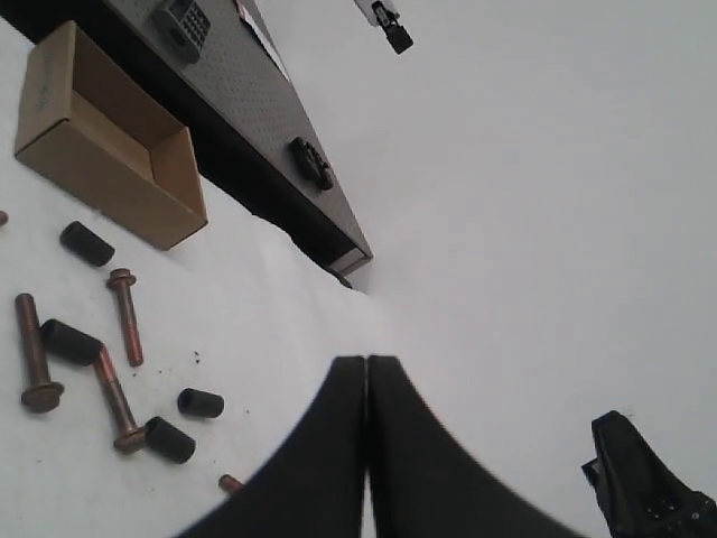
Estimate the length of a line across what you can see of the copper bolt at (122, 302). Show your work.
Physical size ≈ 6.7 cm
Opposite edges: (120, 269), (128, 360)
Size in pixels = √((128 - 120)² + (360 - 269)²) = 91 px
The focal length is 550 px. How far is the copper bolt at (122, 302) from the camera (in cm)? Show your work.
Depth = focal length · physical size / size in pixels = 550 · 6.7 / 91 = 40.5 cm
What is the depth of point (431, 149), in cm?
116.0
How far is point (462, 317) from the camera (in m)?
0.975
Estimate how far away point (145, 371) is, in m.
0.384
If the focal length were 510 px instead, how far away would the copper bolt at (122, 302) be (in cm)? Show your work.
Depth = focal length · physical size / size in pixels = 510 · 6.7 / 91 = 37.5 cm
